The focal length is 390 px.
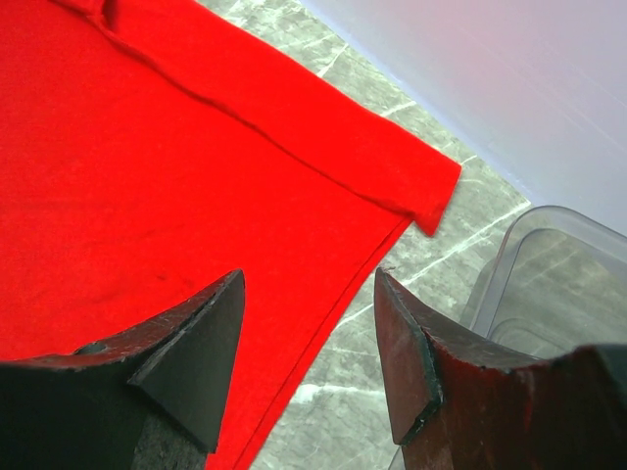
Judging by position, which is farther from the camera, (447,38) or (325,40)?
(325,40)

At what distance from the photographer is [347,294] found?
0.329m

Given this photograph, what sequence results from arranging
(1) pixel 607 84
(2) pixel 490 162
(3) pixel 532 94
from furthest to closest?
(2) pixel 490 162 → (3) pixel 532 94 → (1) pixel 607 84

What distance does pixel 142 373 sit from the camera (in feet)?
0.221

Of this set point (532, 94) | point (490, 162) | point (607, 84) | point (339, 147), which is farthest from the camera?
point (490, 162)

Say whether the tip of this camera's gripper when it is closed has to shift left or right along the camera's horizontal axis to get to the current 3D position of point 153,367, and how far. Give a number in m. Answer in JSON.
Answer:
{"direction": "left", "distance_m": 0.026}

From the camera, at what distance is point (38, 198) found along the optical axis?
32.0 centimetres

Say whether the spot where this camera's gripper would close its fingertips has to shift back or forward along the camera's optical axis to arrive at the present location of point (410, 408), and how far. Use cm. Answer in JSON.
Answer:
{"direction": "back", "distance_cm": 6.1}

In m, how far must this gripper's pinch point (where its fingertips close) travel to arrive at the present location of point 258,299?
0.180

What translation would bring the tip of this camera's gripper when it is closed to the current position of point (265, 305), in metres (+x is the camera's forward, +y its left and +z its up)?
(0.169, 0.041, -0.041)

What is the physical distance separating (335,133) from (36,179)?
0.262m

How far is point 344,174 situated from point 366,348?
15.3 centimetres

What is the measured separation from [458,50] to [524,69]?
0.057m

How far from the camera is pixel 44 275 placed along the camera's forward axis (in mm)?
305

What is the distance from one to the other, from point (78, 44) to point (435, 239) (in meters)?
0.380

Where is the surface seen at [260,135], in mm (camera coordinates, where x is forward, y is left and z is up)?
(358, 57, 90)

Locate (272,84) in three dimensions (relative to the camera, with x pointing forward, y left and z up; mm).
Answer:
(365, 46, 140)

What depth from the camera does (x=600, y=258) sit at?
36.6cm

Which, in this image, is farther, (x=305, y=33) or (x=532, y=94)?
(x=305, y=33)

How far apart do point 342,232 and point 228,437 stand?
18.6 cm

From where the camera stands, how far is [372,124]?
1.193ft

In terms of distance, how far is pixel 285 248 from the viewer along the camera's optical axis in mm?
333

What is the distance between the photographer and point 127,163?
13.28 inches

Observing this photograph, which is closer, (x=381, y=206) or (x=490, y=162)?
(x=381, y=206)

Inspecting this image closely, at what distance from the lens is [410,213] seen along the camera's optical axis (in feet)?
1.138

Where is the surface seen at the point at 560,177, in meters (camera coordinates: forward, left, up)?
(0.339, -0.213, 0.049)

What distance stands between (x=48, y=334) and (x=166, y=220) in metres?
0.123
